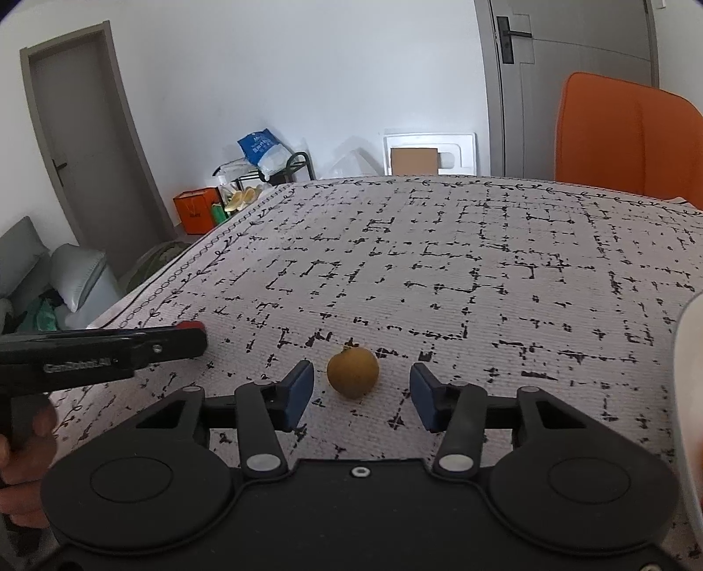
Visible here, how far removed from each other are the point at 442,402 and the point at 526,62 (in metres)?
1.573

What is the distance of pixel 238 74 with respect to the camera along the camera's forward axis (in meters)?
1.551

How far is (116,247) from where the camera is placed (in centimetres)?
201.0

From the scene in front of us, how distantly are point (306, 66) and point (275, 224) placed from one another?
1.551m

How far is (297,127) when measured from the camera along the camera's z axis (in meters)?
1.692

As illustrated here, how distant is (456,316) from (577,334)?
0.079m

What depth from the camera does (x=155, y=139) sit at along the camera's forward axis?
6.658ft

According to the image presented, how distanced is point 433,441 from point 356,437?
0.037 metres

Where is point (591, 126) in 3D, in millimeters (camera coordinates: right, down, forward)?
(413, -295, 427)

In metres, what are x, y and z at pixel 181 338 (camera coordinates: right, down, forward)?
(-0.103, 0.028, 0.166)

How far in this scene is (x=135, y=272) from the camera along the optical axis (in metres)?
2.129

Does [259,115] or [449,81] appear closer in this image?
[449,81]

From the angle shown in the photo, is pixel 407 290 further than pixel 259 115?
No

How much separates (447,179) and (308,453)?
14.00 inches

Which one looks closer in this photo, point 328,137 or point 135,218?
point 328,137

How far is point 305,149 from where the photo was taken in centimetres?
176.9

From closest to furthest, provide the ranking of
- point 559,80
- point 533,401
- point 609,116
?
point 533,401, point 609,116, point 559,80

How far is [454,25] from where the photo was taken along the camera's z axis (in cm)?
106.0

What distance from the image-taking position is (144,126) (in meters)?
1.936

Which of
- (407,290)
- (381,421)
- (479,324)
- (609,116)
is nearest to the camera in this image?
(381,421)

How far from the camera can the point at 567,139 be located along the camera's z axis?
435mm

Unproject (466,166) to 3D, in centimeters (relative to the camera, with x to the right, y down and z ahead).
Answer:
(51.4, -60.7, 146.5)

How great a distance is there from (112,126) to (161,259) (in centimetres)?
116.2
